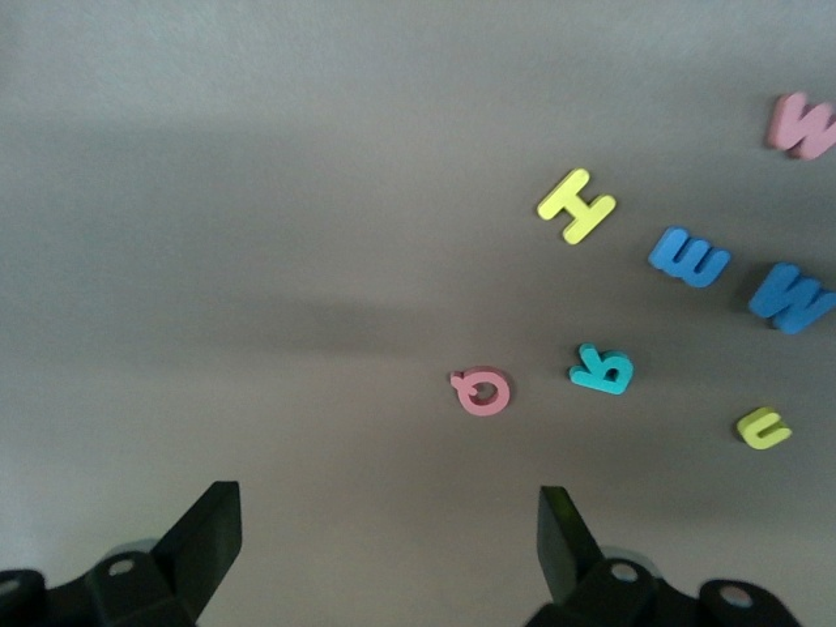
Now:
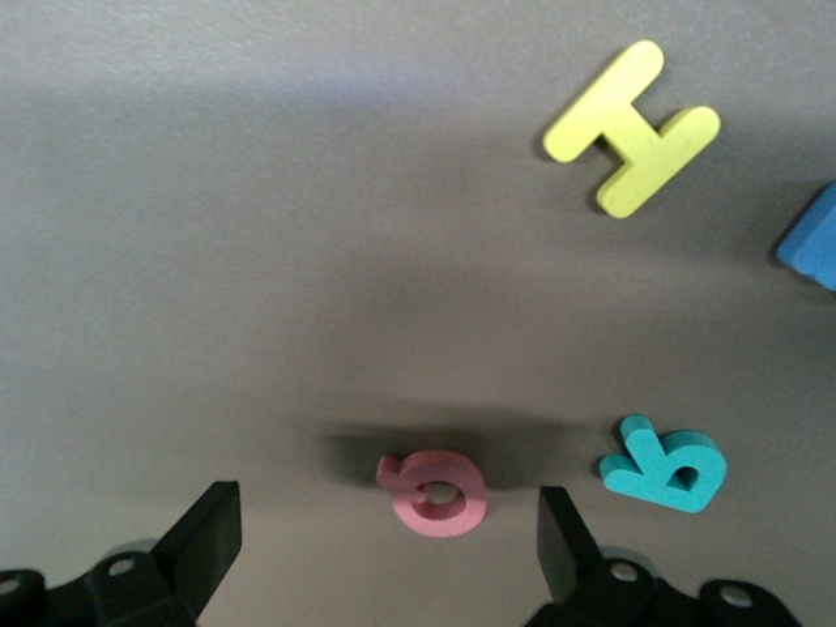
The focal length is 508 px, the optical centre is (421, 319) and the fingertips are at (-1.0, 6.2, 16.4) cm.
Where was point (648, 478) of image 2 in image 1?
[593, 375]
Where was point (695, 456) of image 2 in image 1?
[617, 362]
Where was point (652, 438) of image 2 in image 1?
[595, 353]
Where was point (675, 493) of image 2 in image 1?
[608, 383]
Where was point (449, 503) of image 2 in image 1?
[489, 395]
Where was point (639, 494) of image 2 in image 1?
[589, 384]
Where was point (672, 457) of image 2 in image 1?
[605, 363]
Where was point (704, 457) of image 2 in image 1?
[621, 363]
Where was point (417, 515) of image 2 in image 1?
[471, 402]
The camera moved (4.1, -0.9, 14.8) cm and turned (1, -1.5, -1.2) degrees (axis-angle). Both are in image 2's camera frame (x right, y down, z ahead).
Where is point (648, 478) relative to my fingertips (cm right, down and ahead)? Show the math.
In image 1: (593, 375)
Lens distortion: small
With the camera's turn undone = (593, 375) rotated by (-1, 1.5, 1.2) degrees = (607, 388)
Shift in y = 388 − 478 = -90 px
Pixels from centre = 388 − 319 = 69 px
Depth = (focal length × move down − pixels from centre × move ahead) / shift = (508 × (-0.9) − 69 × 14.8) / (-90) = (-457.2 − 1021.2) / (-90) = -1478.4 / (-90) = 16.4 cm
Right of the camera = (x − centre x) × depth / focal length = (648 − 421) × 16.4 / 508 = 7.3 cm
Down from the camera = (y − centre y) × depth / focal length = (478 − 319) × 16.4 / 508 = 5.1 cm
Offset = (right, down, depth) − fingertips = (7.3, 5.1, 16.4) − (-1.0, 6.2, 16.4) = (8.3, -1.1, 0.0) cm
Would the fingertips close on that exact spot? no
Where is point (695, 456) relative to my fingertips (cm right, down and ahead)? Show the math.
In image 1: (617, 362)
Lens distortion: small
With the camera's turn undone = (617, 362) rotated by (-1, 1.5, 1.2) degrees = (632, 376)
Shift in y = 376 − 456 = -80 px
Pixels from centre = 376 − 319 = 57 px
Depth = (focal length × move down − pixels from centre × move ahead) / shift = (508 × (-0.9) − 57 × 14.8) / (-80) = (-457.2 − 843.6) / (-80) = -1300.8 / (-80) = 16.3 cm
Right of the camera = (x − centre x) × depth / focal length = (695 − 421) × 16.3 / 508 = 8.8 cm
Down from the camera = (y − centre y) × depth / focal length = (456 − 319) × 16.3 / 508 = 4.4 cm
Offset = (right, down, depth) − fingertips = (8.8, 4.4, 16.3) − (-1.0, 6.2, 16.4) = (9.8, -1.8, -0.1) cm
Would the fingertips close on that exact spot? no
